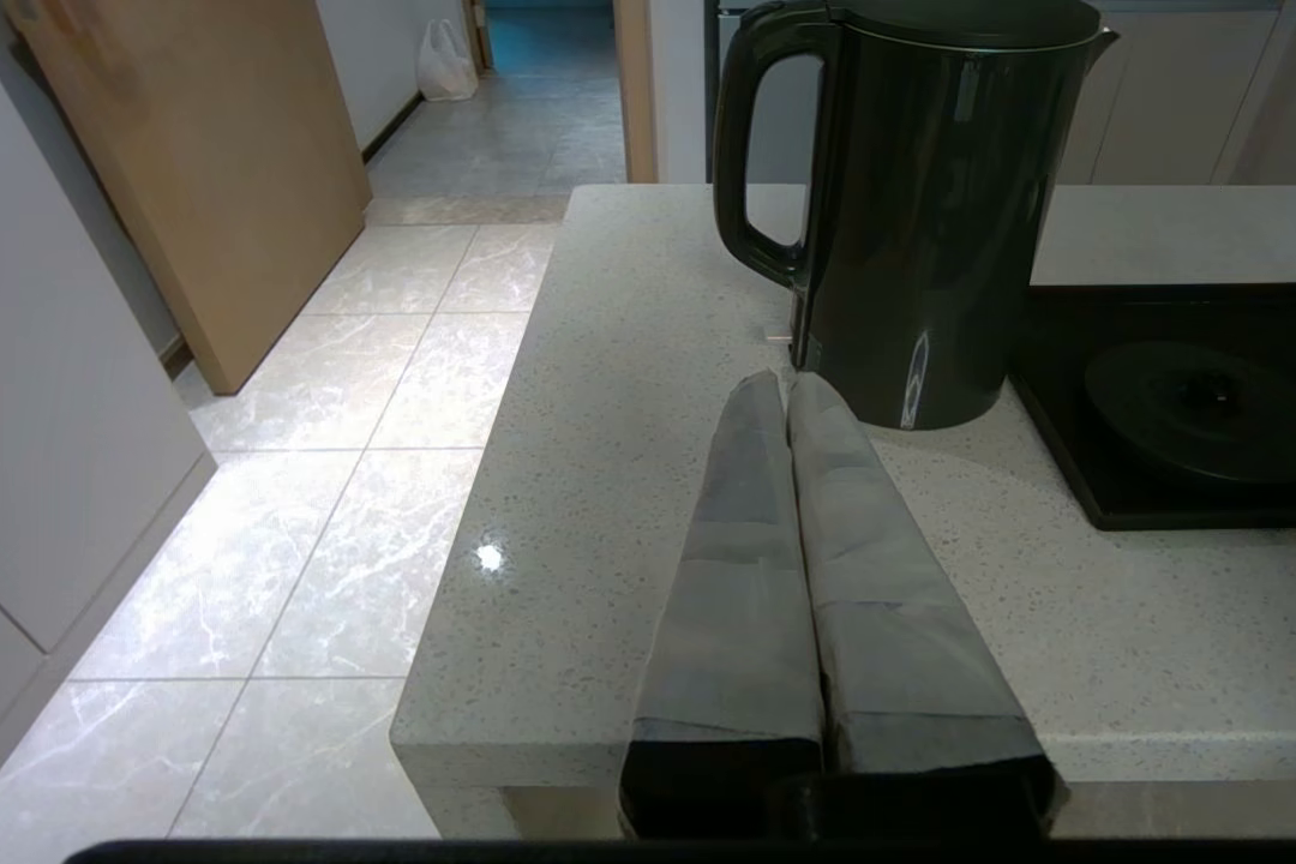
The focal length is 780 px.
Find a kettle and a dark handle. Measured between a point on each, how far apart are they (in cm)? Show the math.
Kettle: at (953, 73), depth ≈ 35.4 cm
Dark handle: at (772, 40), depth ≈ 39.0 cm
Gap across the image ≈ 8.7 cm
Depth gap = 39.0 - 35.4 = 3.6 cm
Straight-line distance = √(gap across the image² + depth gap²) = √(8.7² + 3.6²) = 9.4 cm
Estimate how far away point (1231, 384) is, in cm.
46.7
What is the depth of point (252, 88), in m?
2.104
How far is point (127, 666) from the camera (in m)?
1.381
